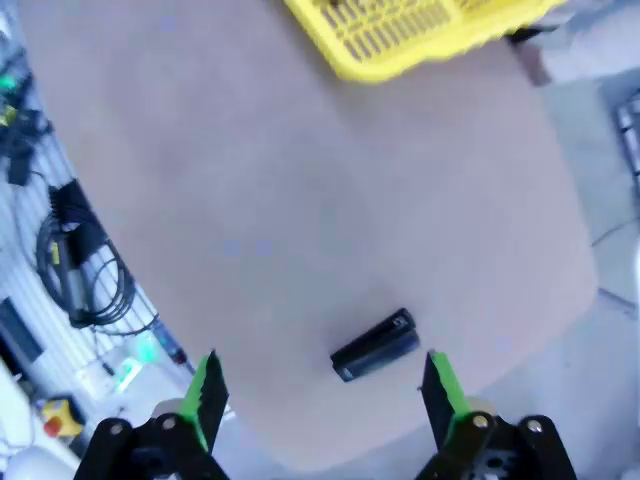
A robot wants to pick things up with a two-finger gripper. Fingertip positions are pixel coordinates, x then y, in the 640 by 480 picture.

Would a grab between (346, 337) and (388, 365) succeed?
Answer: Yes

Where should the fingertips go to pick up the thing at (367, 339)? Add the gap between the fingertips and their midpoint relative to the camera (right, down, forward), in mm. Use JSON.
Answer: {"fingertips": [[371, 317], [380, 375]], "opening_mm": 86, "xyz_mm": [71, 126, 446]}

